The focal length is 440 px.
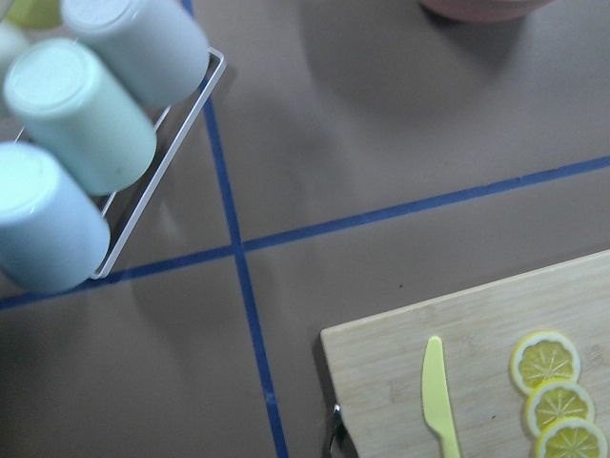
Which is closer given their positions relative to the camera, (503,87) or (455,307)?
(455,307)

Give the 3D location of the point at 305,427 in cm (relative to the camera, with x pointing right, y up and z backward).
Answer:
(0.0, -17.4, -39.4)

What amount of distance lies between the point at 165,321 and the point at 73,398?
10.6 cm

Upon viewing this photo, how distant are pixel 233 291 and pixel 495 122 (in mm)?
293

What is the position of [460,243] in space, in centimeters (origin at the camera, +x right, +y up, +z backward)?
(14.4, -1.1, -41.0)

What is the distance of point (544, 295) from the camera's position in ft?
1.29

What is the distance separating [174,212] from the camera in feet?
1.36

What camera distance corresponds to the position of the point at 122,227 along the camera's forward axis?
41.0cm

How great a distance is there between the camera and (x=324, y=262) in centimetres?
40.9

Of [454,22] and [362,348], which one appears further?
[454,22]

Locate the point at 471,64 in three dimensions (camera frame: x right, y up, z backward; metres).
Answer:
(0.160, 0.161, -0.427)

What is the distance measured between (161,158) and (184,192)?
0.127ft

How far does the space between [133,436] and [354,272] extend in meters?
0.24

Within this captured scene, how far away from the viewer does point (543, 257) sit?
408 mm

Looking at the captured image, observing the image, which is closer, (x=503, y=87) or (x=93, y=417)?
(x=93, y=417)

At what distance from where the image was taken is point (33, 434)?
1.291 ft

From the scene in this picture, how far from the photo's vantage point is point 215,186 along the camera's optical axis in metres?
0.42

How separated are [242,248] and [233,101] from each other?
0.14 metres

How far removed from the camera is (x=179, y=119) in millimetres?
423

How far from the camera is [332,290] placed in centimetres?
40.7

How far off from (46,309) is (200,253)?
5.89 inches
